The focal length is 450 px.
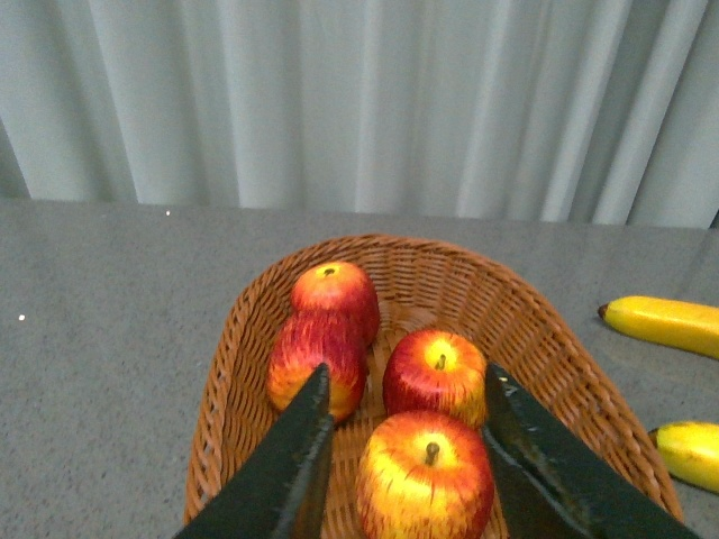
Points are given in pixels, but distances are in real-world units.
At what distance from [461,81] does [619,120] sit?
0.701 feet

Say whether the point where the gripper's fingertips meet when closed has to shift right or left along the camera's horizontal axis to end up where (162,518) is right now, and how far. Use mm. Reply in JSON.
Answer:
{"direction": "left", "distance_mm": 123}

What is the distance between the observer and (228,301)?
43.8 centimetres

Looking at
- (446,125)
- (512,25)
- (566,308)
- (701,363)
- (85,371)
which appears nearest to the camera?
(85,371)

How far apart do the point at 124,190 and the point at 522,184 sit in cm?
56.7

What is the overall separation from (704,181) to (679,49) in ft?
0.617

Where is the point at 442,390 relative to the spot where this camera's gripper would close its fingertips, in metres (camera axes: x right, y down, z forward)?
(0.039, 0.045, 0.158)

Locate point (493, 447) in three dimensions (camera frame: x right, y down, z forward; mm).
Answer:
(27, 34, 88)

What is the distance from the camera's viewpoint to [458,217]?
0.632 metres

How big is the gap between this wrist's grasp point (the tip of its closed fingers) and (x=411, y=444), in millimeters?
131

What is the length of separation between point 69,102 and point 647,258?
753 mm

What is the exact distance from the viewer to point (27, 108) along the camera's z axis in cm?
55.0

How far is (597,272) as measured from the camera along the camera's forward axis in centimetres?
51.3

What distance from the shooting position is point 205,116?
0.586 m

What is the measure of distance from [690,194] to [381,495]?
63.3cm

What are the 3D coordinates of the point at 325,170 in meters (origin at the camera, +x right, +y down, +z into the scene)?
(-0.046, -0.145, 0.614)

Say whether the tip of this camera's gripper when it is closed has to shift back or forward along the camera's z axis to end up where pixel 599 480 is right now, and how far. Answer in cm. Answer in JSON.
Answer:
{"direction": "back", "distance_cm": 3.7}

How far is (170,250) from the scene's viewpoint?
0.520 meters

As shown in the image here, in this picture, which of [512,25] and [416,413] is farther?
[512,25]

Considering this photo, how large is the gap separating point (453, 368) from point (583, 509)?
0.694 ft

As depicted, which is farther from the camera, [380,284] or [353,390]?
[380,284]

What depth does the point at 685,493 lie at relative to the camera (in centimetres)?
28.4

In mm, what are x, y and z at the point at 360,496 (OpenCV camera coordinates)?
(1, 106, 214)

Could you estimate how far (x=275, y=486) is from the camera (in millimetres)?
64

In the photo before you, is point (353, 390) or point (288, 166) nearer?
point (353, 390)

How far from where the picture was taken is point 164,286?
456mm

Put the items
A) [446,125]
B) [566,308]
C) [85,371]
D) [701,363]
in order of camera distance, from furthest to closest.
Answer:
[446,125] → [566,308] → [701,363] → [85,371]
